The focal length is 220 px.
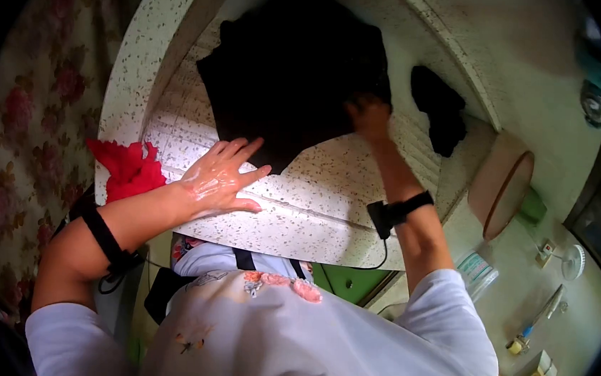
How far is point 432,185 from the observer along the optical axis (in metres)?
0.616

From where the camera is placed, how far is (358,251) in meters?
0.491

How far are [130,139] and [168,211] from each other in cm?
12.6

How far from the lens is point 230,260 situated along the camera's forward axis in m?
0.394

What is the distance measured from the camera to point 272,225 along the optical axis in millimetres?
384

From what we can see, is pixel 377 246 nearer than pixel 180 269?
No

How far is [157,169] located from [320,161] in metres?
0.296

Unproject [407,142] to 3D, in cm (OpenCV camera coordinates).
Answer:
(29.8, -12.7, 55.0)

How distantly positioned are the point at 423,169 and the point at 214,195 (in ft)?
1.904

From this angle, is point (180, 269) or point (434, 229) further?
point (180, 269)

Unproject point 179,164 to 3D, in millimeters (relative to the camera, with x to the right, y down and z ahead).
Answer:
(-192, -38, 310)

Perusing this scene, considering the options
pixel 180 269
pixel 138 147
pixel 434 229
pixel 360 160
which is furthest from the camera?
pixel 360 160

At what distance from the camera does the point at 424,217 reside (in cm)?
29.1

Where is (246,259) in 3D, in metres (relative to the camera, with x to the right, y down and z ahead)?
(-0.103, 0.135, 0.391)

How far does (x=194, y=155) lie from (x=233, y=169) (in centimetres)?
7.6

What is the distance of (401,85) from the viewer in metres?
0.530

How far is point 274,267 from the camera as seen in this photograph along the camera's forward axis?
0.428 m

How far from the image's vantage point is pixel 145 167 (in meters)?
0.249

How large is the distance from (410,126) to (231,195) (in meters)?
0.525

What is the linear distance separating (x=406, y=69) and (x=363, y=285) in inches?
31.82

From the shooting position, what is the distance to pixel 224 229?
36.1 centimetres

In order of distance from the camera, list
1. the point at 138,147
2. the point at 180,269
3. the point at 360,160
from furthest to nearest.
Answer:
1. the point at 360,160
2. the point at 180,269
3. the point at 138,147

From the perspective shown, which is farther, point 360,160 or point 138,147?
point 360,160
